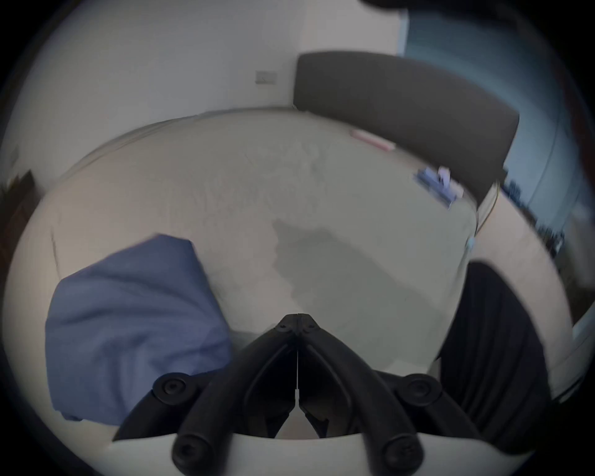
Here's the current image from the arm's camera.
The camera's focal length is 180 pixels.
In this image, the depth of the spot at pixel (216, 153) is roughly 34.8cm.
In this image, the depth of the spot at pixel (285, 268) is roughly 18.6cm.
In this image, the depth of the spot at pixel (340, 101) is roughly 88.2cm.
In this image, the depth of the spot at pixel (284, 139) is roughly 46.1cm.
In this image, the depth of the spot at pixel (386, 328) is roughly 15.3cm.
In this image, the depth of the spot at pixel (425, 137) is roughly 60.2cm.
